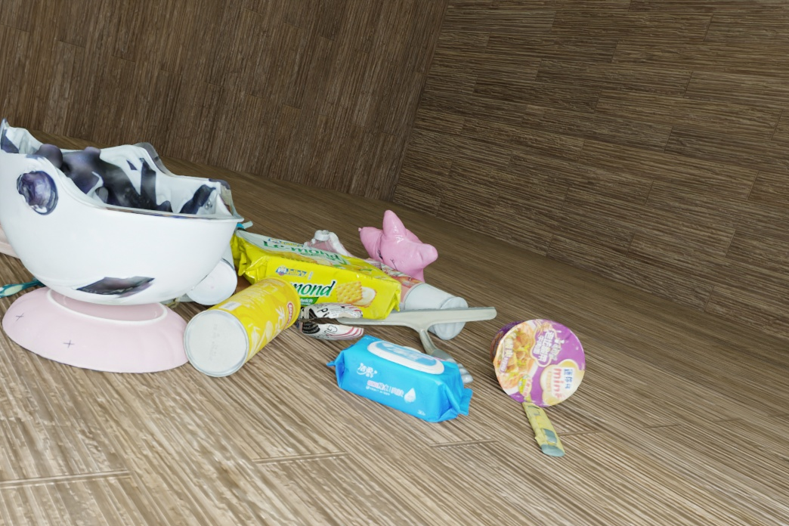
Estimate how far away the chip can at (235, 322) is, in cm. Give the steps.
Opposite edges: (187, 358), (299, 298)
Real size across the line of sight ≈ 14.4 cm
Size in pixels = √((299 − 187)² + (358 − 298)²) = 127 px
Focal length ≈ 690 px
Distance from the camera = focal length × real size ÷ size in pixels = 690 × 14.4 ÷ 127 = 78.2 cm
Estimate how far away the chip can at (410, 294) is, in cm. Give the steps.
Opposite edges: (365, 260), (468, 305)
Real size across the line of sight ≈ 18.7 cm
Size in pixels = √((468 − 365)² + (305 − 260)²) = 112 px
Distance from the camera = focal length × real size ÷ size in pixels = 690 × 18.7 ÷ 112 = 115.2 cm
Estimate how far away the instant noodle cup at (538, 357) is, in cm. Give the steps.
Opposite edges: (492, 361), (585, 361)
Real size across the line of sight ≈ 12.1 cm
Size in pixels = 585 − 492 = 93 px
Distance from the camera = focal length × real size ÷ size in pixels = 690 × 12.1 ÷ 93 = 89.8 cm
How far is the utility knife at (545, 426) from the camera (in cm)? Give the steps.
Opposite edges: (529, 402), (556, 456)
Real size across the line of sight ≈ 6.9 cm
Size in pixels = √((556 − 529)² + (456 − 402)²) = 60 px
Distance from the camera = focal length × real size ÷ size in pixels = 690 × 6.9 ÷ 60 = 79.3 cm
